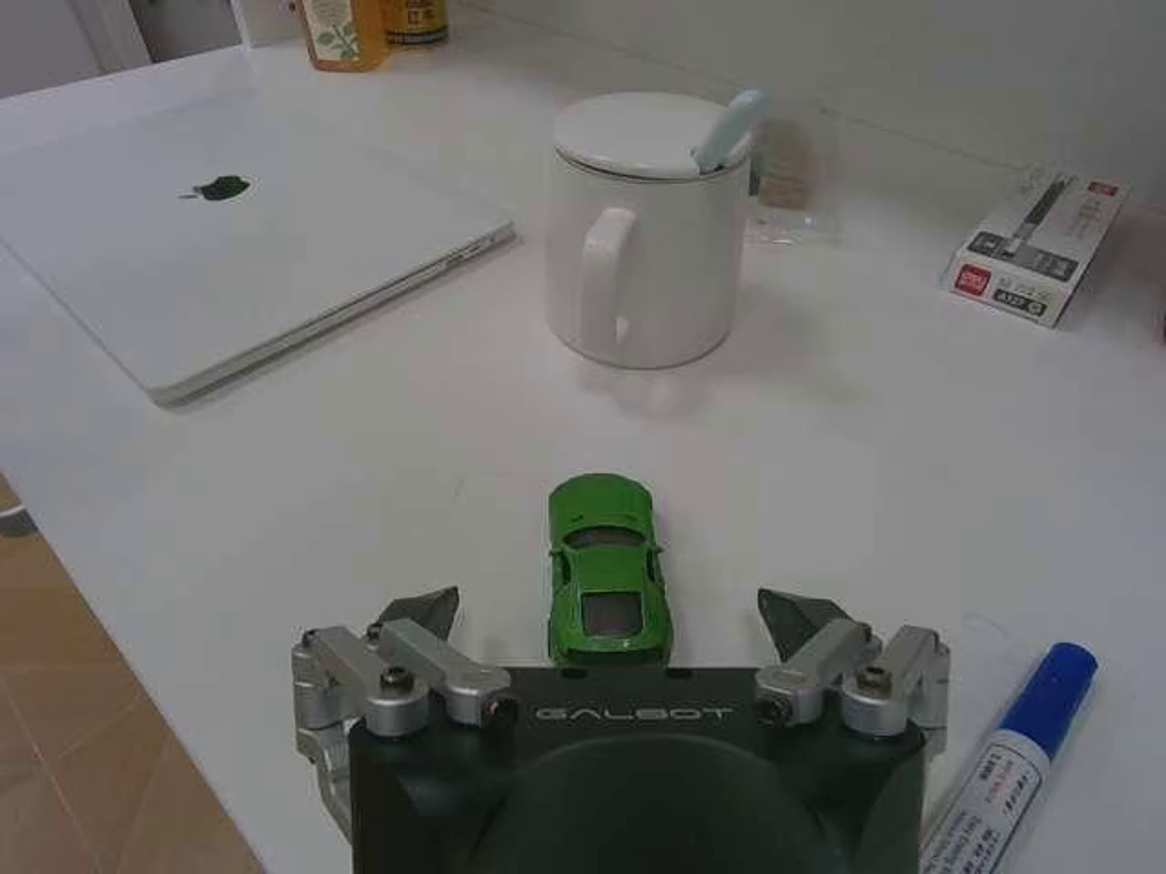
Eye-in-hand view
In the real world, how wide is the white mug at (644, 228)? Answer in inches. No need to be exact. Roughly 3 in.
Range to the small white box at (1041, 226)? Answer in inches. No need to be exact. 15 in, roughly.
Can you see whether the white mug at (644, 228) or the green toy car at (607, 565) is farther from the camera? The white mug is further.
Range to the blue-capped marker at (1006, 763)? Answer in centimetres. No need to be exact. About 19 cm from the camera.
